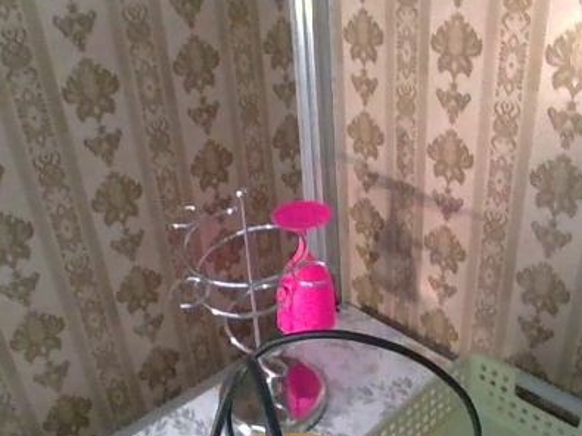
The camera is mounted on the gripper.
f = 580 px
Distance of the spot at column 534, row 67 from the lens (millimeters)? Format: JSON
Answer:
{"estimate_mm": 612}
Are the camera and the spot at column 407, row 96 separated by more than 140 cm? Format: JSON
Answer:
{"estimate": false}
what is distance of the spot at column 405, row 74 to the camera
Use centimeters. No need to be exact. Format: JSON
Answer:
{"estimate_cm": 74}
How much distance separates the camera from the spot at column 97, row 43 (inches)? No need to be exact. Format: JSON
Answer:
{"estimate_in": 25}
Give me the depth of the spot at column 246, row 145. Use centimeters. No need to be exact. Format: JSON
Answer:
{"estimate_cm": 82}
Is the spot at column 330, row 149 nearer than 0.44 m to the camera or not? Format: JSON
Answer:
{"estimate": false}
